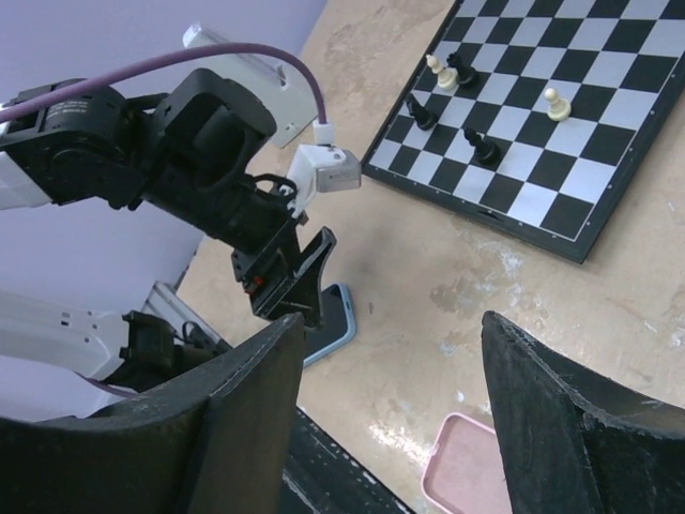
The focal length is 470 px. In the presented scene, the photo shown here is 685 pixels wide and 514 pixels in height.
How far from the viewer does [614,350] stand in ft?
1.093

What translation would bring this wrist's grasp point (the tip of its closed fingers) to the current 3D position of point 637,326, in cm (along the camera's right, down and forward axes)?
(20.9, 2.4, 18.2)

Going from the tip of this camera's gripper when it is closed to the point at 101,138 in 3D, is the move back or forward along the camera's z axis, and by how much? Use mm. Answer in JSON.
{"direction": "forward", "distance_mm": 184}

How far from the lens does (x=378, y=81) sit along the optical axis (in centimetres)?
66.3

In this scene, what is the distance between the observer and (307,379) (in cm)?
54.8

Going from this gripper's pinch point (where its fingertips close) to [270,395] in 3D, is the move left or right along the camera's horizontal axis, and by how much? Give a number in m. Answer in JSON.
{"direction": "left", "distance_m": 0.031}

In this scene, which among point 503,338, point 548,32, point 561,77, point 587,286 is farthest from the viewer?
point 548,32

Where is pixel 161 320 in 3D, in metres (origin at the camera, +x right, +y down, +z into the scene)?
(-0.222, 0.079, 0.600)

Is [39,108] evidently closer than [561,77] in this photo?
Yes

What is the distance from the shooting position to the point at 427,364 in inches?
17.47

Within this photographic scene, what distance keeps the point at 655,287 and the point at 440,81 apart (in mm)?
327

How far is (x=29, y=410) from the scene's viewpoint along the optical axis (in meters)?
0.813

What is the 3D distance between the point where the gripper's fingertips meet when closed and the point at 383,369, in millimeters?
344

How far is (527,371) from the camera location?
0.093 metres

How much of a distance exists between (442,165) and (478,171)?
0.158 ft

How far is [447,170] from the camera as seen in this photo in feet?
1.594

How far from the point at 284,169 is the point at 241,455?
684 mm

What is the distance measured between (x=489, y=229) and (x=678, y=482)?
0.421 meters

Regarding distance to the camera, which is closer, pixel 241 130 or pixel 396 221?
pixel 241 130

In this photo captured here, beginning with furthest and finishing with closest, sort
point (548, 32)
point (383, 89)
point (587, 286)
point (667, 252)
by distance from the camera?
point (383, 89)
point (548, 32)
point (587, 286)
point (667, 252)

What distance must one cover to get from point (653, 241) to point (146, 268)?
0.794 metres

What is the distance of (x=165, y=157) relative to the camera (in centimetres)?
36.2

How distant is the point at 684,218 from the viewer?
331mm

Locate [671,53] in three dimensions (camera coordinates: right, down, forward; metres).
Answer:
(0.277, -0.173, 0.362)

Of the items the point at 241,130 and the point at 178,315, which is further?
the point at 178,315

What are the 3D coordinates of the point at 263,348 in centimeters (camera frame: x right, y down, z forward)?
(-1.8, 2.1, 11.0)

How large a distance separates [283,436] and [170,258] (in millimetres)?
822
